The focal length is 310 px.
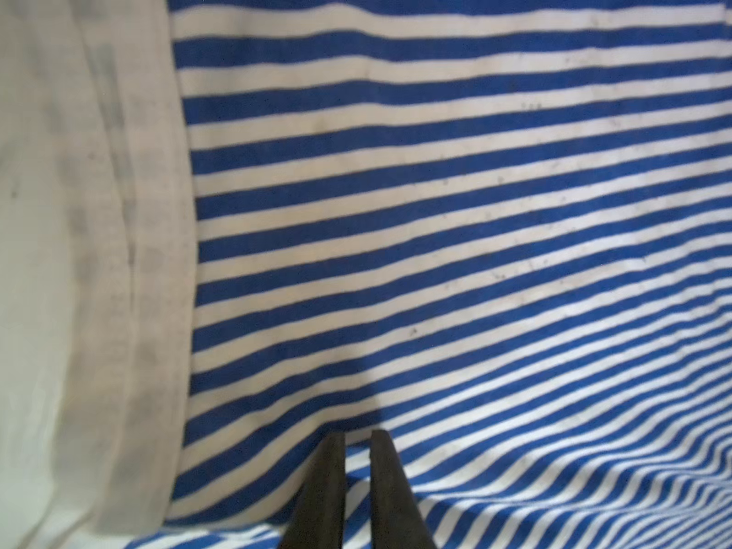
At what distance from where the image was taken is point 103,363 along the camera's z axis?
7.4cm

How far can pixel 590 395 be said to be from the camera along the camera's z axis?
120mm

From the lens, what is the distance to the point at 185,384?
81 millimetres

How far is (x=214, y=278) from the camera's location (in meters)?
0.08

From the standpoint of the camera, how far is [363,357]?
0.09m

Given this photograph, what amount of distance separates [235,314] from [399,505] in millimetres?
57

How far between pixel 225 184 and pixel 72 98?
0.107ft

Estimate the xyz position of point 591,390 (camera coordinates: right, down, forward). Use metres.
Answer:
(0.087, 0.042, 0.120)

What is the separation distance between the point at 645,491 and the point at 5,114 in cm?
25.0

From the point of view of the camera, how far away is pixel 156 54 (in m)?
0.06

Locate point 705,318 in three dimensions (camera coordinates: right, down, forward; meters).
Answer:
(0.139, 0.017, 0.128)

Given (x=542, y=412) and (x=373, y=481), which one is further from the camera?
(x=542, y=412)

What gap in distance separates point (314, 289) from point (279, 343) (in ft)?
0.06

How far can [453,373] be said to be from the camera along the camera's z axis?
0.336ft

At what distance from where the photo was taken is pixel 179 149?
69 mm

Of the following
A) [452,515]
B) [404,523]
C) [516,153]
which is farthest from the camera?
[452,515]

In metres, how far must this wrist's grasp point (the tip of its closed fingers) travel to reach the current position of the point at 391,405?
0.02

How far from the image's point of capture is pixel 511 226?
0.09 m

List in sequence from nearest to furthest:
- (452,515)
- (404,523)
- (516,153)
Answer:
(404,523) → (516,153) → (452,515)

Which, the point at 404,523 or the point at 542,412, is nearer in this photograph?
the point at 404,523

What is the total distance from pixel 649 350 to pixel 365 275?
0.12 meters

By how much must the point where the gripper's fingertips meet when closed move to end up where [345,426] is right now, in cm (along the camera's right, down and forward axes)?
(-0.3, -0.6, 0.3)

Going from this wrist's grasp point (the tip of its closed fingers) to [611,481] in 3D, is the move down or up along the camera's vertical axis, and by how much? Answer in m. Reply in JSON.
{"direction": "down", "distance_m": 0.033}

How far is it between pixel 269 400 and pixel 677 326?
0.520ft

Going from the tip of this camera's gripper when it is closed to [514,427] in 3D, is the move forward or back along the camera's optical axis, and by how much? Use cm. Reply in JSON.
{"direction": "forward", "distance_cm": 2.0}

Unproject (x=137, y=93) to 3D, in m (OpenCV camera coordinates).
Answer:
(-0.049, -0.036, 0.065)

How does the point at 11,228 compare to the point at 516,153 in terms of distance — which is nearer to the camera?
the point at 11,228
